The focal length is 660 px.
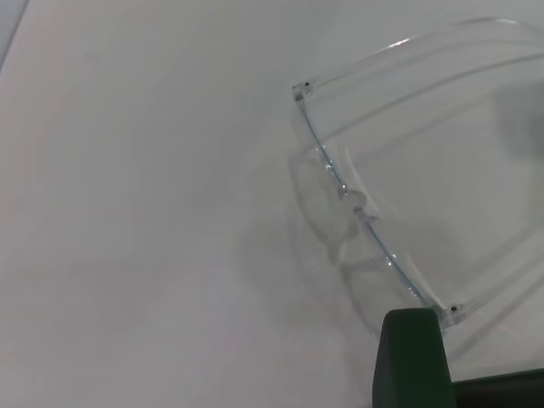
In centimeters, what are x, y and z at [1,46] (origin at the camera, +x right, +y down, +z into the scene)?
(-19.9, -11.6, 48.8)

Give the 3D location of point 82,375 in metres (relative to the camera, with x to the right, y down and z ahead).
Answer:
(-0.096, 0.087, 0.339)

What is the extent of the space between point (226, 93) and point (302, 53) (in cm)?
5.5

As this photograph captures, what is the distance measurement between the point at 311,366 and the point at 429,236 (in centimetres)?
8.4

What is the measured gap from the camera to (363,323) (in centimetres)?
30.5

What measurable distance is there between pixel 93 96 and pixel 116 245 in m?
0.130

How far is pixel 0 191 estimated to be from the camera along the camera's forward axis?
1.418 feet

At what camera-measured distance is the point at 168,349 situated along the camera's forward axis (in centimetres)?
33.2

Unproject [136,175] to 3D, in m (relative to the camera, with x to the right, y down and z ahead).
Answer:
(-0.083, -0.018, 0.404)

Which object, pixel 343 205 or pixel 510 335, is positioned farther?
pixel 343 205

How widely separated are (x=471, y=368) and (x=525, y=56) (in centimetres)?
17.9

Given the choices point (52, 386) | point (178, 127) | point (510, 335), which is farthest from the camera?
point (178, 127)

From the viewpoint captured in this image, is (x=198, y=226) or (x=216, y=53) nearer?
(x=198, y=226)

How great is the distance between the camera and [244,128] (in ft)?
1.302

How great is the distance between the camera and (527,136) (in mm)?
332

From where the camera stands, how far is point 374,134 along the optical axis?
1.192ft

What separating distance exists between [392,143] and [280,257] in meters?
0.088

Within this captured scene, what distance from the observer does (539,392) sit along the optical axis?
260mm

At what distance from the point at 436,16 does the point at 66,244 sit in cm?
26.0

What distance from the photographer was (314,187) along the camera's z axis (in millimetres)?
357

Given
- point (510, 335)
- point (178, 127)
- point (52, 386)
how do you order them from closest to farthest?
point (510, 335)
point (52, 386)
point (178, 127)

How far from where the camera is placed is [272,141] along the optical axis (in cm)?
38.4

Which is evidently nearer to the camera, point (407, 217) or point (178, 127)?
point (407, 217)
